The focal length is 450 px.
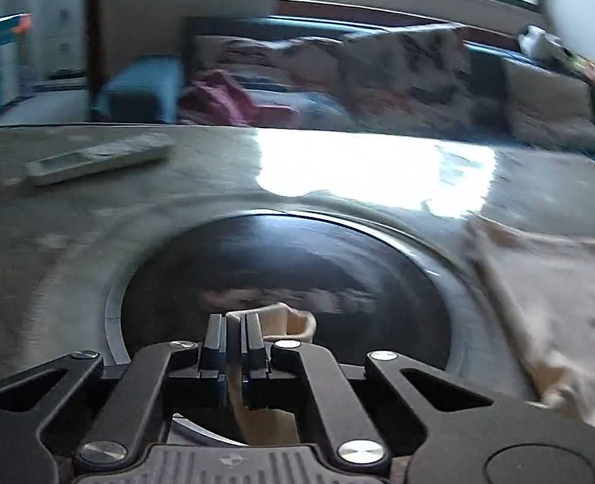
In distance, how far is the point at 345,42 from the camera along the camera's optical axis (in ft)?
5.626

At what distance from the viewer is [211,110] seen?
54.22 inches

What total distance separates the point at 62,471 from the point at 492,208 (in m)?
0.465

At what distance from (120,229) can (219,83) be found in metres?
1.274

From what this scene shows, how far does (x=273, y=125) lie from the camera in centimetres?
138.2

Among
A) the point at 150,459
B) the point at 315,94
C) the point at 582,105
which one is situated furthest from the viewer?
the point at 582,105

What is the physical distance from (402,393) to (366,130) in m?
1.672

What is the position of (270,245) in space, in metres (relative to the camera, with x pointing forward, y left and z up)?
(0.344, 0.021, -0.003)

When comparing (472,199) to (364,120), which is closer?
(472,199)

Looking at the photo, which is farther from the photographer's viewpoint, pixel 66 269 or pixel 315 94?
pixel 315 94

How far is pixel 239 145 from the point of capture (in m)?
0.511

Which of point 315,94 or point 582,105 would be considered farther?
point 582,105

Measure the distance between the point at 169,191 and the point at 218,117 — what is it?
3.385 ft

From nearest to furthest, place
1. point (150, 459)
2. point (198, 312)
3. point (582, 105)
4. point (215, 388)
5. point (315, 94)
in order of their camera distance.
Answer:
point (150, 459)
point (215, 388)
point (198, 312)
point (315, 94)
point (582, 105)

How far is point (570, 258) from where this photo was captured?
35.8cm

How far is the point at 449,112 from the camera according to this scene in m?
1.836

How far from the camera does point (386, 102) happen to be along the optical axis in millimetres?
1778

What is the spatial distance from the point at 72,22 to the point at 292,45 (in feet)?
8.954

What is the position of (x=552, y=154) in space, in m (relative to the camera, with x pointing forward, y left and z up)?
(0.641, -0.431, 0.136)

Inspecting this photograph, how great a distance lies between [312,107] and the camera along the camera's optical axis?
158.8 cm

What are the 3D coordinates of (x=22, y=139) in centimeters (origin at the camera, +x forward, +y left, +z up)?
(47.0, 34.3, 12.8)

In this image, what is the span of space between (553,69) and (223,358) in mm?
2532

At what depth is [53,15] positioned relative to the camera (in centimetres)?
314.3
